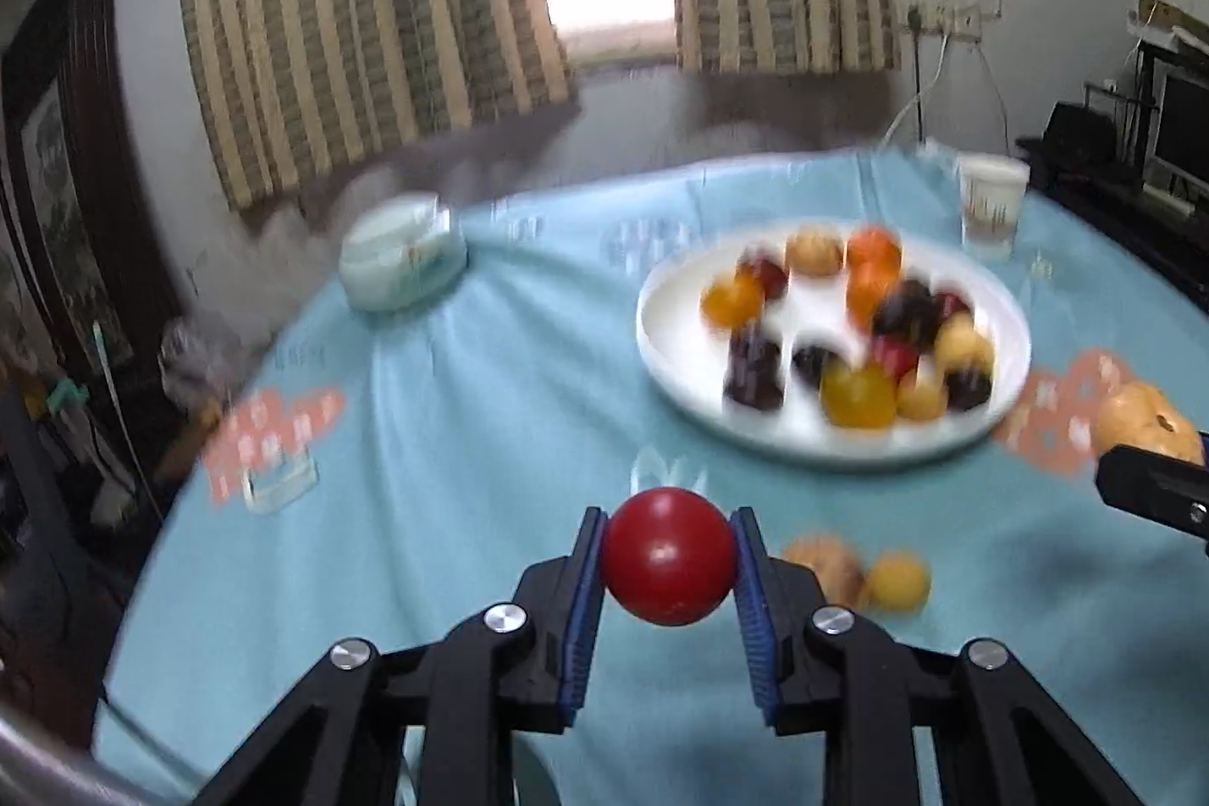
Q: If a cord tied at the lens exactly reached the small red fruit at (x=668, y=548), would it be too short for the paper cup at (x=993, y=181)?
A: yes
Q: Is the paper cup at (x=993, y=181)'s pixel x-coordinate greater than half the image width?
A: yes
Q: After mirroring the image top-to-bottom, which would appear higher, the small red fruit at (x=668, y=548) or the paper cup at (x=993, y=181)?
A: the small red fruit
Q: Would the paper cup at (x=993, y=181) have to shift left in the image to move horizontally toward the small red fruit at (x=668, y=548)?
A: yes
